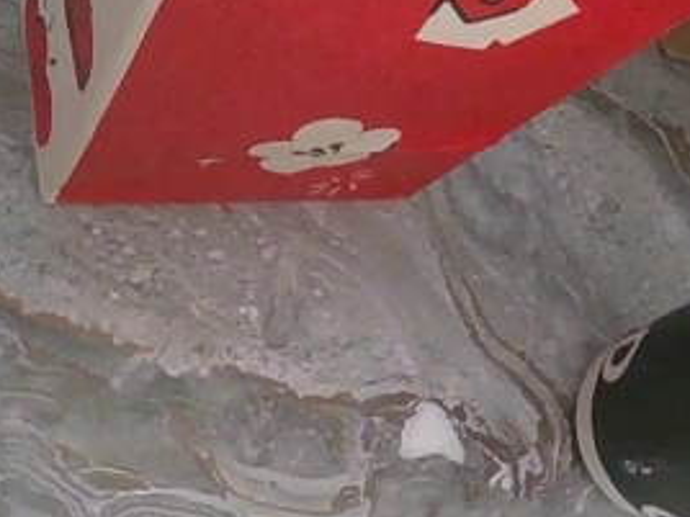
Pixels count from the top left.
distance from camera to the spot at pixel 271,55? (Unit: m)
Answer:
Roughly 0.202 metres from the viewpoint.
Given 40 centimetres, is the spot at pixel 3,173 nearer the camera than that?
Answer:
Yes.
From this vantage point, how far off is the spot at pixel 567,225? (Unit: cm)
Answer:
Approximately 34.2 centimetres.
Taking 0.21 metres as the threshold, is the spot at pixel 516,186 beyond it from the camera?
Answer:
Yes.
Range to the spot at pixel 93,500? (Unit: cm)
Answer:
25.6 centimetres from the camera.
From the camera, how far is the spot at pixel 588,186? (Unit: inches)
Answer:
Roughly 13.8 inches from the viewpoint.
